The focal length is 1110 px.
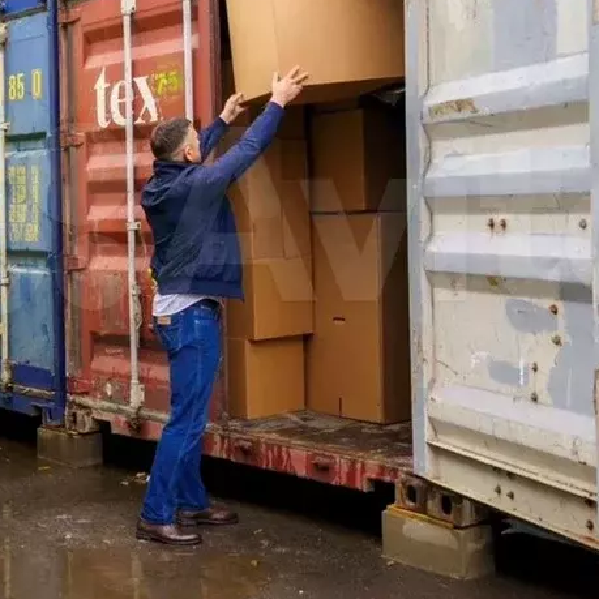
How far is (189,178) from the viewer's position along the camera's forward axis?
15.4ft

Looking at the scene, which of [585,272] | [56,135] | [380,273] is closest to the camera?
[585,272]

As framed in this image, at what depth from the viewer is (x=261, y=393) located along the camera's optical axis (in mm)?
5446

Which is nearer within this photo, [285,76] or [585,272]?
[585,272]

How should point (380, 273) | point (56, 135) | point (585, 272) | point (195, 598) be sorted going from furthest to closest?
point (56, 135), point (380, 273), point (195, 598), point (585, 272)

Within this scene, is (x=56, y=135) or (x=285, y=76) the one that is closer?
(x=285, y=76)

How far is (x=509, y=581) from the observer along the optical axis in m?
4.38

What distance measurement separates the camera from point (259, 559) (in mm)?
4748

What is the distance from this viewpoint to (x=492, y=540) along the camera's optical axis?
4.42m

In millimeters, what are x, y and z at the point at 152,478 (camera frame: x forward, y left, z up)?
(4987, 653, -789)

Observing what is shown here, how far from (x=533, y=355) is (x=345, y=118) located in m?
2.03

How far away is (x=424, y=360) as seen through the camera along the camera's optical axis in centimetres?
431

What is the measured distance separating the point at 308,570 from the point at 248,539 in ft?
1.64

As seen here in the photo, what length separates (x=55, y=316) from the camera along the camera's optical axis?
6.30 metres

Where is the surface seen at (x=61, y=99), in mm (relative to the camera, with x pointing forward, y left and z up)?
(6153, 1328, 1115)

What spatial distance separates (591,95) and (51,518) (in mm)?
3390

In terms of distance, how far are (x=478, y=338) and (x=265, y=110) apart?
1308mm

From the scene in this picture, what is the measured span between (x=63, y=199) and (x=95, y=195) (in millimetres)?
289

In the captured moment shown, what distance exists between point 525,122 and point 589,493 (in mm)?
1248

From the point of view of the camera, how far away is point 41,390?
649 cm

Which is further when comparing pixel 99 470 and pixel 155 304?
pixel 99 470

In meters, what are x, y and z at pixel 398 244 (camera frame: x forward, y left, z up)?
(5.29, -0.47, 0.26)

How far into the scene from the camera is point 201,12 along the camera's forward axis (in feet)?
17.0
